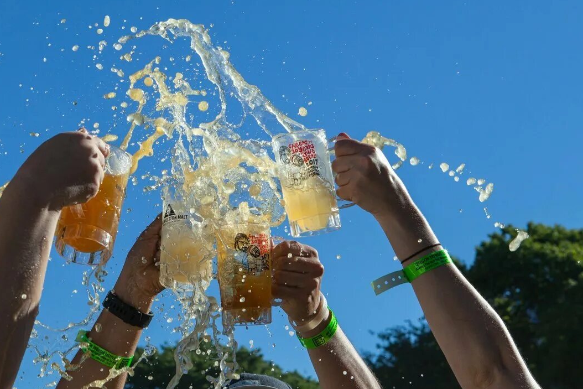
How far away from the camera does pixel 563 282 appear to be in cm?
3123

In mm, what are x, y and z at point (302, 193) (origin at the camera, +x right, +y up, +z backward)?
(33, 3, -2830)

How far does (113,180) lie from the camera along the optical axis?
9.11 ft

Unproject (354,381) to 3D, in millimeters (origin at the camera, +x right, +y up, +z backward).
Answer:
(201, -594, -2944)

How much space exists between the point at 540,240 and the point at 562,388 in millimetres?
6978

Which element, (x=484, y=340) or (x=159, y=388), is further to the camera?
(x=159, y=388)

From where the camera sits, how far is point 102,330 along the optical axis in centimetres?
280

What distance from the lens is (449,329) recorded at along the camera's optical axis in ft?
7.45

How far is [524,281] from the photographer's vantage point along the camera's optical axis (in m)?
32.2

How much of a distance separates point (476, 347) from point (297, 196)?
814mm

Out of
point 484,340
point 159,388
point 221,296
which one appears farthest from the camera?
point 159,388

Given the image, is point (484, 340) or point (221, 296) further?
point (221, 296)

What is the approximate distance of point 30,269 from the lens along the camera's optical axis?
5.85 feet

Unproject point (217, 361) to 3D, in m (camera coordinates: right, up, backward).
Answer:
(-0.23, -0.52, -2.88)

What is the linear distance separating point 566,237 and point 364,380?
3299 cm

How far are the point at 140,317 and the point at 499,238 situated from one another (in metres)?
31.9

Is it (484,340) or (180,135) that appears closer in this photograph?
(484,340)

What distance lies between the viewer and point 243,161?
299cm

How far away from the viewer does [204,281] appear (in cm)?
282

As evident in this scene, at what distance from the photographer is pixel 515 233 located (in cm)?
279

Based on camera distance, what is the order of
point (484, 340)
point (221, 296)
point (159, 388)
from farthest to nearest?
point (159, 388)
point (221, 296)
point (484, 340)

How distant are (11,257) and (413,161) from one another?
1512 millimetres

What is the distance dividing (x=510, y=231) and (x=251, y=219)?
78cm
